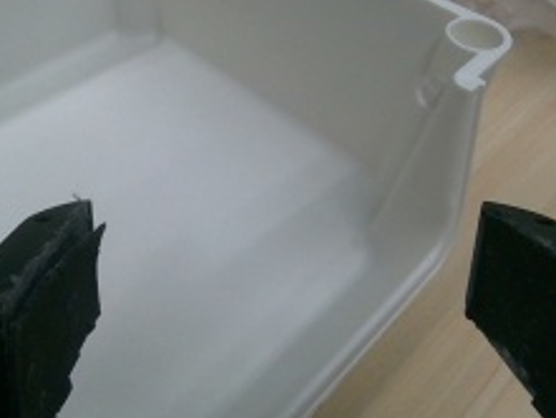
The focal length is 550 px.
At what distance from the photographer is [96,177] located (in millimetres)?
223

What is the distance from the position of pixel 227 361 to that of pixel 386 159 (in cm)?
9.8

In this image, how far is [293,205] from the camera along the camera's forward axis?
22.2cm

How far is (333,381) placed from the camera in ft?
0.521

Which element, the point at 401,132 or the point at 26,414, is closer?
the point at 26,414

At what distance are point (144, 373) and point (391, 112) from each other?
0.127m

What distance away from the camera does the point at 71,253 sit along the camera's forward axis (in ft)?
0.271

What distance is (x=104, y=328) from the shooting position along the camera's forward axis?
7.24 inches

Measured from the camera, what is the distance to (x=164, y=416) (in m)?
0.168

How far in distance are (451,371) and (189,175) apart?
0.124 m

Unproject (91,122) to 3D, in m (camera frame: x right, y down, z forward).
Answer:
(-0.085, -0.040, 0.243)

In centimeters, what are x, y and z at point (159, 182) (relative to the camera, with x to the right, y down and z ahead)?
(-5.0, -1.1, 22.5)

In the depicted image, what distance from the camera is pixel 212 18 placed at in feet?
0.817

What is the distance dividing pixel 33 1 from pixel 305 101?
12.9cm

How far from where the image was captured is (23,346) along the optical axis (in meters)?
0.067

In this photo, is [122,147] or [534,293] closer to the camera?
[534,293]

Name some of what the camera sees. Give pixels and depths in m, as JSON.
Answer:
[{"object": "bin wall", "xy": [456, 39], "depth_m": 0.169}]

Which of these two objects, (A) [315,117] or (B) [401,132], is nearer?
(B) [401,132]
